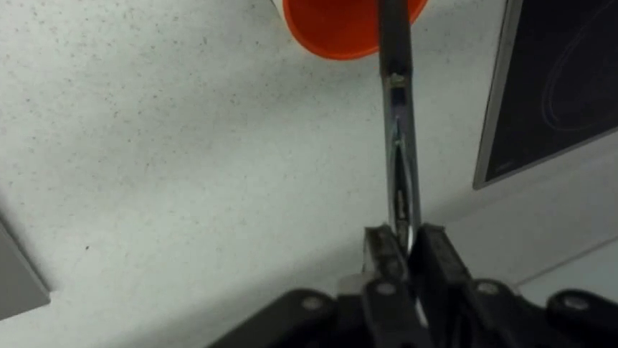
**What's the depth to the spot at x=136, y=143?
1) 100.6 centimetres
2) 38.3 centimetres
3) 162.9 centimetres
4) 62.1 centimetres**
2

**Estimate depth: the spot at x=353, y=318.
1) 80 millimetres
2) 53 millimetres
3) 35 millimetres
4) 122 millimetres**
4

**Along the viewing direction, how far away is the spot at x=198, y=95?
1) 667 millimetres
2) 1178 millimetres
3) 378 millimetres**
3

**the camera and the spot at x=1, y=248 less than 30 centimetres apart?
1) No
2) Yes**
1

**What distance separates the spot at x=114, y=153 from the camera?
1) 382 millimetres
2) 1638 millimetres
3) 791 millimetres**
1

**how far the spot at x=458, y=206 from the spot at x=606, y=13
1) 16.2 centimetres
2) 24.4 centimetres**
2

